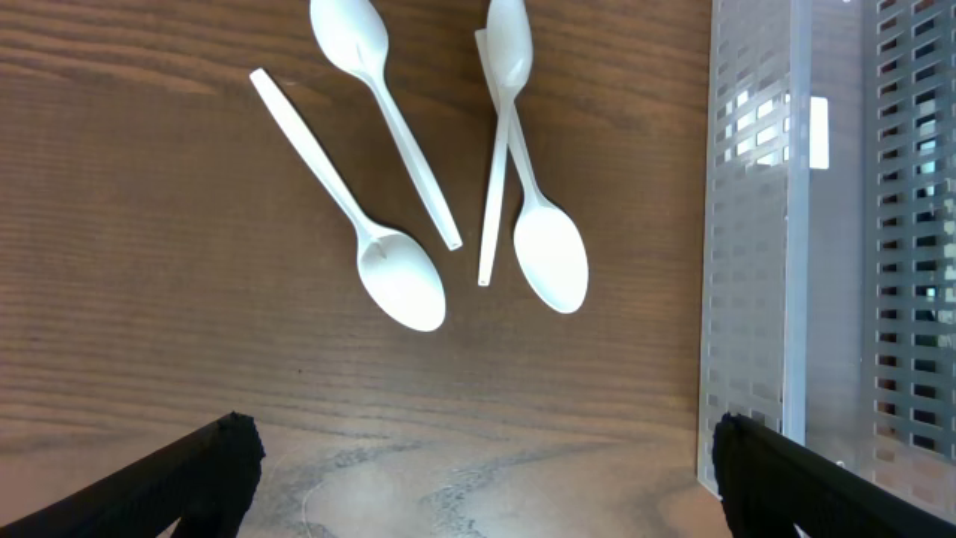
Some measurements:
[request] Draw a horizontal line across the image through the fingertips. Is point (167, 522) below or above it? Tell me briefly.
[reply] In the image, point (167, 522) is below the fingertips.
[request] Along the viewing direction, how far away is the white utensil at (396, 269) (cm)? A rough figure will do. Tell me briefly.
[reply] About 26 centimetres.
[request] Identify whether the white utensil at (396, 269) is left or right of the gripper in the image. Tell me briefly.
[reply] left
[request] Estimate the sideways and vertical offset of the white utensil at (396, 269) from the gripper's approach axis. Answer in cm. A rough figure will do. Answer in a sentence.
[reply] Move the gripper 4 centimetres left and 4 centimetres down.
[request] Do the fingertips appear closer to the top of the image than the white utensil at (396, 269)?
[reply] No.
